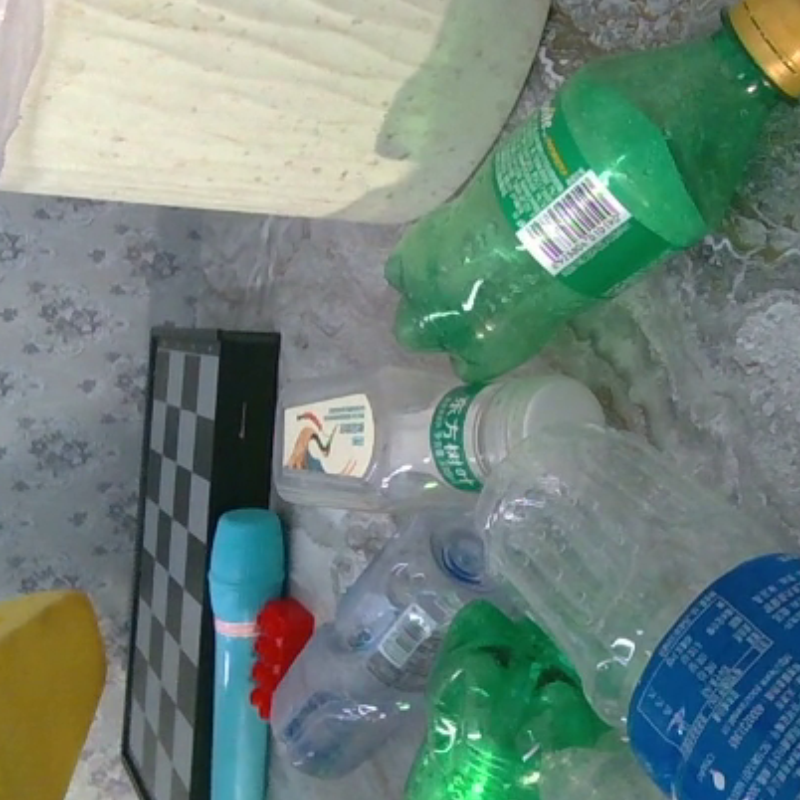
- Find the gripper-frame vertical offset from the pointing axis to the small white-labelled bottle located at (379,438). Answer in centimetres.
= down 8.6
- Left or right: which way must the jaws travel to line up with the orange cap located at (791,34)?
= right
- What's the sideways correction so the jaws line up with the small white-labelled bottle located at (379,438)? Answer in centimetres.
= left 3.7
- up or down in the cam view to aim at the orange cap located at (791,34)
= up
